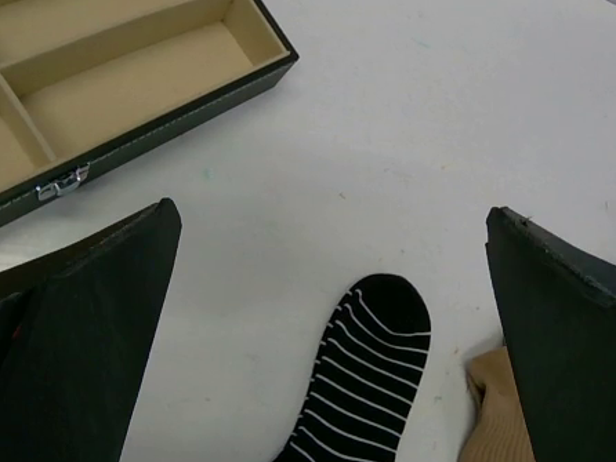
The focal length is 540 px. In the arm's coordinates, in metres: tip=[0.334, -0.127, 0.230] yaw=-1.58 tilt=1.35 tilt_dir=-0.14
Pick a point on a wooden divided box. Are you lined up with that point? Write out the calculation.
Wooden divided box: pixel (66, 58)
Spot straight below the gripper: (156, 312)
Error right in the image: about -0.079 m
Error up in the image: about 0.132 m
Image right, in the arm's axes = (cos(yaw), sin(yaw)) = (cos(-1.58), sin(-1.58)) = (-0.009, -1.000)
Image up, in the arm's axes = (-sin(yaw), cos(yaw)) = (1.000, -0.009)
Move = error right * image right + error up * image up = -0.079 * (-0.009, -1.000) + 0.132 * (1.000, -0.009) = (0.133, 0.078) m
Goal = tip + move = (0.334, -0.127) + (0.133, 0.078) = (0.467, -0.049) m
Distance to move = sqrt(0.133^2 + 0.078^2) = 0.154 m
Lined up (within 0.02 m)? 0.154 >= 0.02, so no
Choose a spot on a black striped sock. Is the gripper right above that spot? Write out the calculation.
Black striped sock: pixel (376, 338)
Spot straight below the gripper: (156, 312)
Error right in the image: about 0.149 m
Error up in the image: about -0.006 m
Image right, in the arm's axes = (cos(yaw), sin(yaw)) = (cos(-1.58), sin(-1.58)) = (-0.009, -1.000)
Image up, in the arm's axes = (-sin(yaw), cos(yaw)) = (1.000, -0.009)
Move = error right * image right + error up * image up = 0.149 * (-0.009, -1.000) + (-0.006) * (1.000, -0.009) = (-0.007, -0.149) m
Goal = tip + move = (0.334, -0.127) + (-0.007, -0.149) = (0.327, -0.276) m
Distance to move = sqrt((-0.007)^2 + (-0.149)^2) = 0.149 m
Lined up (within 0.02 m)? 0.149 >= 0.02, so no
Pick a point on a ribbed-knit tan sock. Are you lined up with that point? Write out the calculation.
Ribbed-knit tan sock: pixel (496, 453)
Spot straight below the gripper: (156, 312)
Error right in the image: about 0.240 m
Error up in the image: about -0.079 m
Image right, in the arm's axes = (cos(yaw), sin(yaw)) = (cos(-1.58), sin(-1.58)) = (-0.009, -1.000)
Image up, in the arm's axes = (-sin(yaw), cos(yaw)) = (1.000, -0.009)
Move = error right * image right + error up * image up = 0.240 * (-0.009, -1.000) + (-0.079) * (1.000, -0.009) = (-0.081, -0.239) m
Goal = tip + move = (0.334, -0.127) + (-0.081, -0.239) = (0.253, -0.366) m
Distance to move = sqrt((-0.081)^2 + (-0.239)^2) = 0.252 m
Lined up (within 0.02 m)? 0.252 >= 0.02, so no
